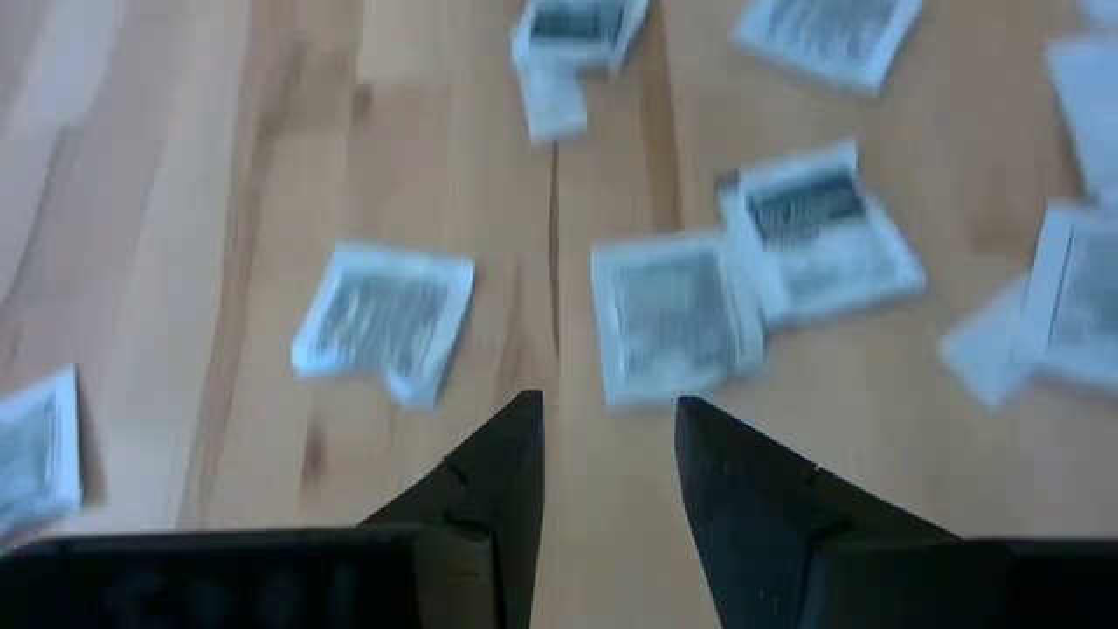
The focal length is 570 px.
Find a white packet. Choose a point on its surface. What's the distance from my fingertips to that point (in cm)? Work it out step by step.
Where the fingertips would meet: at (616, 418), depth: about 11.0 cm
White packet: at (682, 334), depth: about 18.0 cm
Ahead = object depth - fingertip depth = 18.0 - 11.0 = 7.0 cm
Right of the fingertips: about 2.7 cm
Down from the fingertips: about -1.4 cm
Straight-line distance = sqrt(ahead^2 + right^2 + down^2) = sqrt(7.0^2 + 2.7^2 + (-1.4)^2) = 7.6 cm
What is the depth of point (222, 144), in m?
0.240
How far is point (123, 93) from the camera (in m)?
0.260
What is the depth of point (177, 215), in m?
0.231
